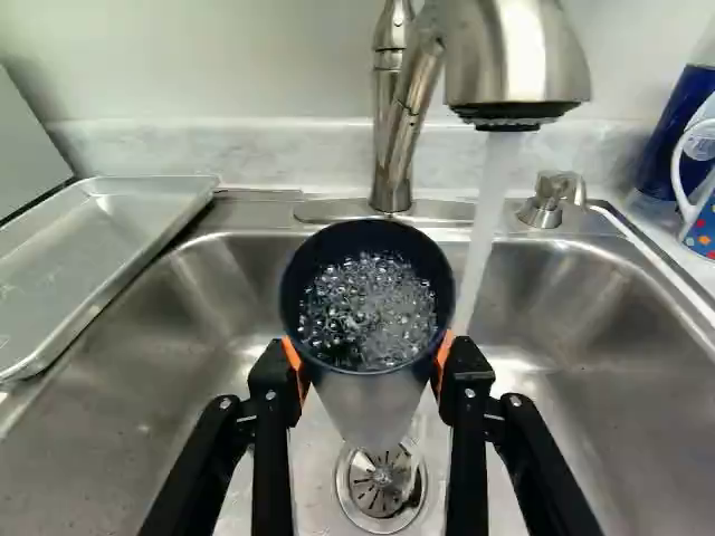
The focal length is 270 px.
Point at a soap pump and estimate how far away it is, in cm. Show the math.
Position in the image: (549, 198)
Opposite edges: (539, 228), (570, 171)
Span in pixels = √((570 - 539)² + (228 - 171)²) = 65 px
Physical span ≈ 7.0 cm
Depth = focal length · physical span / span in pixels = 270 · 7.0 / 65 = 29.1 cm
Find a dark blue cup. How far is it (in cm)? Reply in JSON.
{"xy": [293, 279], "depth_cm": 12.2}
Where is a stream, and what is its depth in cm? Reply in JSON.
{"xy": [488, 212], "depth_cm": 12.4}
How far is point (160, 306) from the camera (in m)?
0.296
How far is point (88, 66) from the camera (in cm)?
35.0
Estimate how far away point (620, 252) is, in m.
0.291
